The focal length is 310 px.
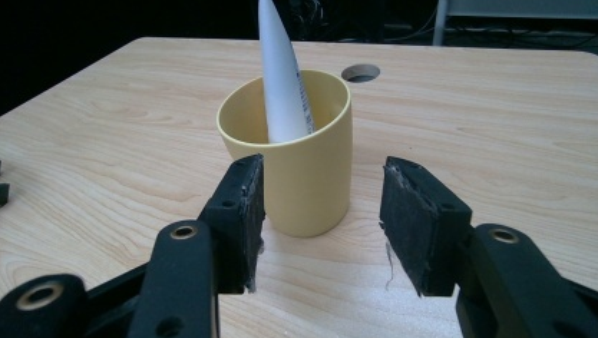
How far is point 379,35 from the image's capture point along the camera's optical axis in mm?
1655

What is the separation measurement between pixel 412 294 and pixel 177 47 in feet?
1.946

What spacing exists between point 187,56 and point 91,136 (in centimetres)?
22.8

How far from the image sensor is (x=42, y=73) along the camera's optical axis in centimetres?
75.7

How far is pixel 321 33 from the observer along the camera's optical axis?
1886 mm

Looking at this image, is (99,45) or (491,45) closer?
(99,45)

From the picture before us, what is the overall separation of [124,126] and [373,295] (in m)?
0.383

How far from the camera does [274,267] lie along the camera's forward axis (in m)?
0.228

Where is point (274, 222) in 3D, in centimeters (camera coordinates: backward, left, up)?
(-24.0, 1.9, -4.1)

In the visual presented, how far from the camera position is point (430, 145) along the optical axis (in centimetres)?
28.8

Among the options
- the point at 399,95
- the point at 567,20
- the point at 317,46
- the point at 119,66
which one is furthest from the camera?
the point at 567,20

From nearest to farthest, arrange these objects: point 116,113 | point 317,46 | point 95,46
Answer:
point 116,113, point 317,46, point 95,46

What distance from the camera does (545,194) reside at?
0.756ft

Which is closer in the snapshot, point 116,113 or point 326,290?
point 326,290

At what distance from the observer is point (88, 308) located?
0.060 meters

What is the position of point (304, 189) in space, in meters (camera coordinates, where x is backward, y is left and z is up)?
(-0.194, -0.004, -0.013)

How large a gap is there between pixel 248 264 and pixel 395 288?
15.3 centimetres

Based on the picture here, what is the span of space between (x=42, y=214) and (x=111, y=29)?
0.793 m

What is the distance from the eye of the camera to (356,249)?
0.741ft

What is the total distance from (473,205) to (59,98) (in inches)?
24.99

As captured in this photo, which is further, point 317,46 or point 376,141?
point 317,46

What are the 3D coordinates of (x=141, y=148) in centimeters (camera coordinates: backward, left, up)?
(-37.2, 18.9, 2.5)

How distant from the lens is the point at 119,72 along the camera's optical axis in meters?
0.564
